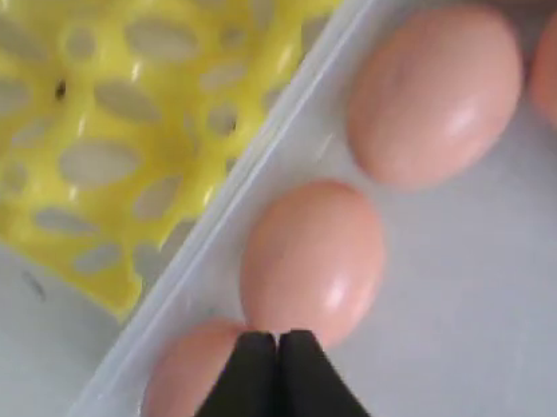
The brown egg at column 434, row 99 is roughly 5.5 centimetres across.
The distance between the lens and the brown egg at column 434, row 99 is 17.3 centimetres.
